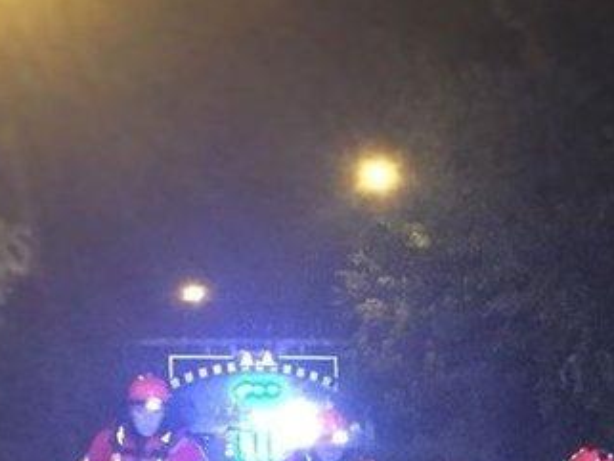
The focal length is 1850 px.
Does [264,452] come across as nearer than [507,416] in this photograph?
Yes

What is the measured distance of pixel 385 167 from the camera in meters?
28.1

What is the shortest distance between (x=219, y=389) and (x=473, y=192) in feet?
15.1

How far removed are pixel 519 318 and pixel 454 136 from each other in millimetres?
3144

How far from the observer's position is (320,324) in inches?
1442

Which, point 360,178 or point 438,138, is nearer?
point 438,138

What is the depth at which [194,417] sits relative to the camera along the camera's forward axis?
26.2 metres

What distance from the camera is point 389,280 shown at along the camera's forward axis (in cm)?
2930

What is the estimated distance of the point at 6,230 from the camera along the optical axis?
22043mm

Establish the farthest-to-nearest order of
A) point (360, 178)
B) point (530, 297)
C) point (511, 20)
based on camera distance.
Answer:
point (360, 178) > point (530, 297) > point (511, 20)

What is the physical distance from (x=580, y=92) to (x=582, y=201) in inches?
191

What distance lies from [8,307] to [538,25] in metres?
16.5

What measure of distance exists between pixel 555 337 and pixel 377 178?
698 cm

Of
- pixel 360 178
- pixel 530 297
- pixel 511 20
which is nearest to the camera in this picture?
pixel 511 20

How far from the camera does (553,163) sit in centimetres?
1705

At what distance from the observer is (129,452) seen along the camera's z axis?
30.7 feet

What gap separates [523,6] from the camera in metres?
12.8

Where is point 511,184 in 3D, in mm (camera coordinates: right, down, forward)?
(2179, -497, 19738)

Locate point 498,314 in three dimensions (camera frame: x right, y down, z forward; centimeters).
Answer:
(259, 114, 2508)

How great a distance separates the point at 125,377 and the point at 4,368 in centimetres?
396

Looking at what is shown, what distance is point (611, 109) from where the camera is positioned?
40.8ft

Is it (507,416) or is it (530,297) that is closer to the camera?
(530,297)

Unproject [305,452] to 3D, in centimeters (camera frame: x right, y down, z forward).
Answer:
(-1, 126, 1054)
